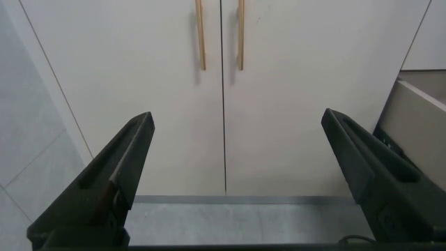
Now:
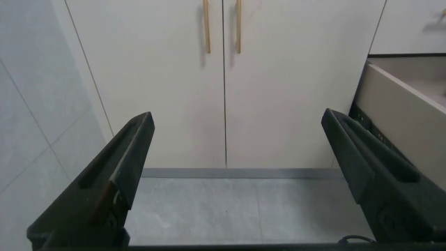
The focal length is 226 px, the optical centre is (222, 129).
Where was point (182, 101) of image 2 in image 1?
[173, 124]
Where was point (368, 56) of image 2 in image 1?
[401, 70]
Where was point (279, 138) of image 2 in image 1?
[287, 164]
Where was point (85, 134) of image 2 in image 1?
[57, 164]
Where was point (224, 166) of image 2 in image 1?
[224, 193]
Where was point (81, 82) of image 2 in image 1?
[52, 103]
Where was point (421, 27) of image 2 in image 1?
out of view
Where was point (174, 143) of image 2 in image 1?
[165, 169]
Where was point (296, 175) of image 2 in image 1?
[306, 203]
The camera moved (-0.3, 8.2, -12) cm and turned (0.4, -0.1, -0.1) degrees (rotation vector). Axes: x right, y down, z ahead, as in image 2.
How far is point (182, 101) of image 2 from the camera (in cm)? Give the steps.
In image 1: (173, 124)
Lens distortion: small
Corrected for the turn = (173, 124) rotated by (-0.4, 0.1, 0.1) degrees = (173, 125)
Parallax in y = 125 − 101 = 24 px
Pixels from centre = 125 − 129 = -4 px
Depth = (focal length × move down − pixels from centre × move ahead) / parallax = (226 × 8.2 − (-4) × (-12)) / 24 = (1853.2 − 48) / 24 = 1805.2 / 24 = 75.2 cm
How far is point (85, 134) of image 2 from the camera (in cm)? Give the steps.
In image 1: (57, 164)
Lens distortion: small
Corrected for the turn = (57, 164) rotated by (-0.4, 0.1, 0.1) degrees = (57, 165)
Parallax in y = 165 − 134 = 31 px
Pixels from centre = 165 − 129 = 36 px
Depth = (focal length × move down − pixels from centre × move ahead) / parallax = (226 × 8.2 − 36 × (-12)) / 31 = (1853.2 − (-432)) / 31 = 2285.2 / 31 = 73.7 cm
